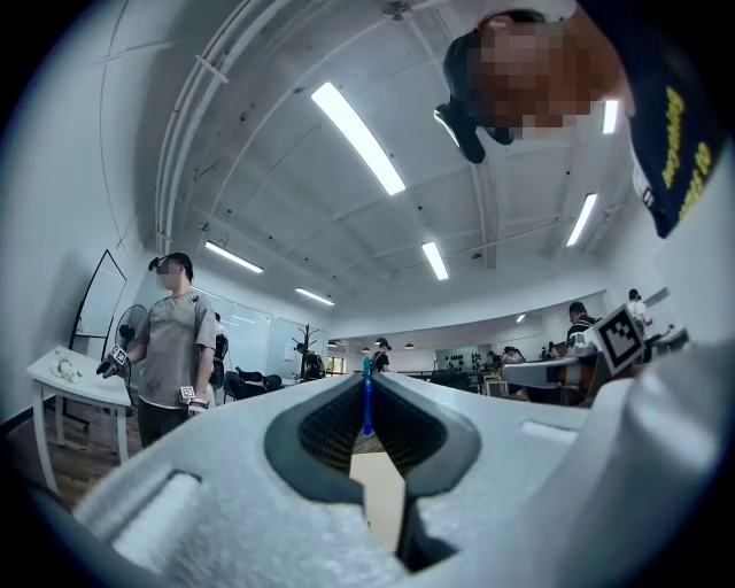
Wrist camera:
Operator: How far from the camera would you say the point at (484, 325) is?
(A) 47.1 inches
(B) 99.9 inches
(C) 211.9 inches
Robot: C
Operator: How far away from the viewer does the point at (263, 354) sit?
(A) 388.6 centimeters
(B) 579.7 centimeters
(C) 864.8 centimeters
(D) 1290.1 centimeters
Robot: A
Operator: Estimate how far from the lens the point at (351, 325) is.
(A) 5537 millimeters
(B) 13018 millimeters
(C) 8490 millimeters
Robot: A
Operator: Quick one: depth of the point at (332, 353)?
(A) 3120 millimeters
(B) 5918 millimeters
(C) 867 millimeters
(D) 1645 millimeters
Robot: B
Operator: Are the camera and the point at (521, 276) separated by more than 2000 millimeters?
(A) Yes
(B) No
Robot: A
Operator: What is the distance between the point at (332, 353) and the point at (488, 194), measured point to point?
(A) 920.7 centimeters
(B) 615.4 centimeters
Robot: B
